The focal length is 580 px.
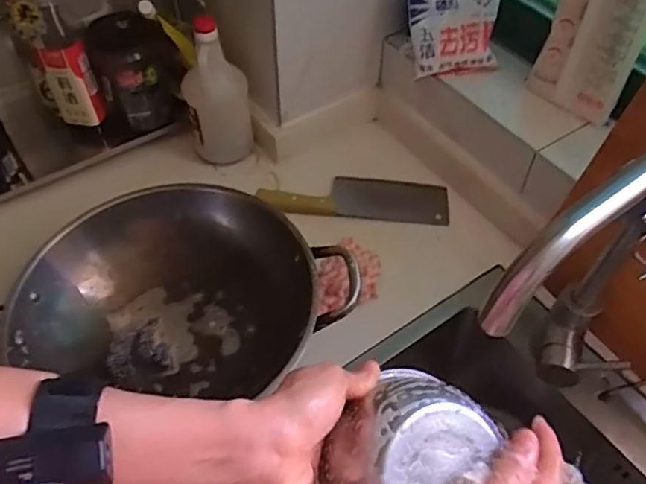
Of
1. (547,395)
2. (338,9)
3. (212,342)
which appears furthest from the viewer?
(547,395)

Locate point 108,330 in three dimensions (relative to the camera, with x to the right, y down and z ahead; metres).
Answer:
(-0.256, 0.106, 0.702)

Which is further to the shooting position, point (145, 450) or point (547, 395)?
point (547, 395)

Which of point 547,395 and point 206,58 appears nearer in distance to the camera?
point 206,58

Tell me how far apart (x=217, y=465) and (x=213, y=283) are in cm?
39.3

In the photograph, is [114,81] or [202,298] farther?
[114,81]

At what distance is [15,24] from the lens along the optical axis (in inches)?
30.84

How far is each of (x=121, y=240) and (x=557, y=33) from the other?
0.598m

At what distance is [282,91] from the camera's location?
0.823 metres

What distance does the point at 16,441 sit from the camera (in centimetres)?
30.9

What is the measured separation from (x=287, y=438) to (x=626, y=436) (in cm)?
47.4

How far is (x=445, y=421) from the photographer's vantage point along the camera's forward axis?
1.330 feet

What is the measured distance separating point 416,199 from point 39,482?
648mm

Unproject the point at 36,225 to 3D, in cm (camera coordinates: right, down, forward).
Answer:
(-40.3, -2.4, 83.1)

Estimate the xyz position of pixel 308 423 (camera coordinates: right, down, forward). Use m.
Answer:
(-0.009, 0.117, 0.375)

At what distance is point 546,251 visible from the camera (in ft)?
1.169

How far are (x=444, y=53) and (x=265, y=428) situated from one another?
0.603 m

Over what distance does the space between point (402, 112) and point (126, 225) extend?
0.462 metres

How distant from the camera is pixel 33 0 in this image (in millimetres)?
754

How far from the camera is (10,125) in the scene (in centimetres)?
92.0

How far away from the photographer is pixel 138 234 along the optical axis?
704 millimetres

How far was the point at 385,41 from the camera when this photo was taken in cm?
87.0

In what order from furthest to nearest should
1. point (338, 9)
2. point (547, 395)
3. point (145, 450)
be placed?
point (547, 395) > point (338, 9) > point (145, 450)
